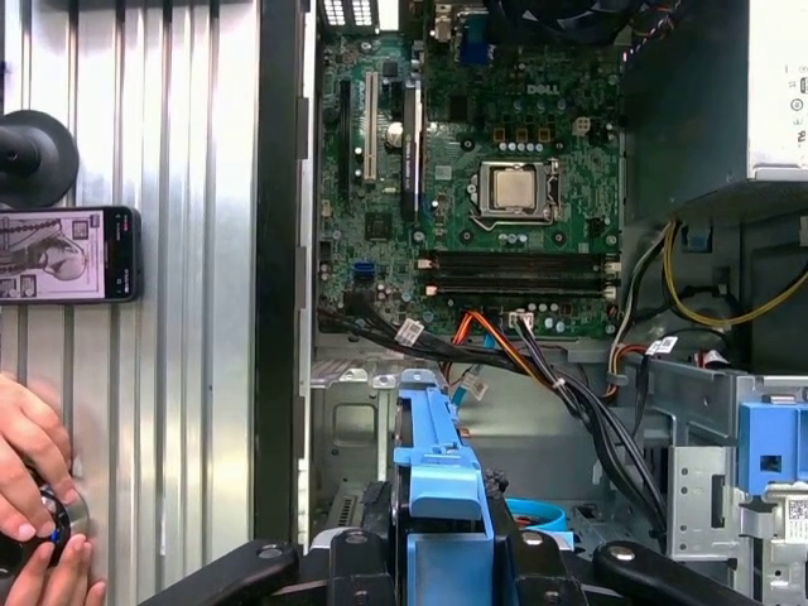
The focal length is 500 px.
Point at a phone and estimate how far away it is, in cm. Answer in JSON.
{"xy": [71, 255], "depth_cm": 40.8}
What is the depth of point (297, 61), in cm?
24.9
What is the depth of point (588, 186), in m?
0.406
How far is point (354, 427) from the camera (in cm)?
41.8
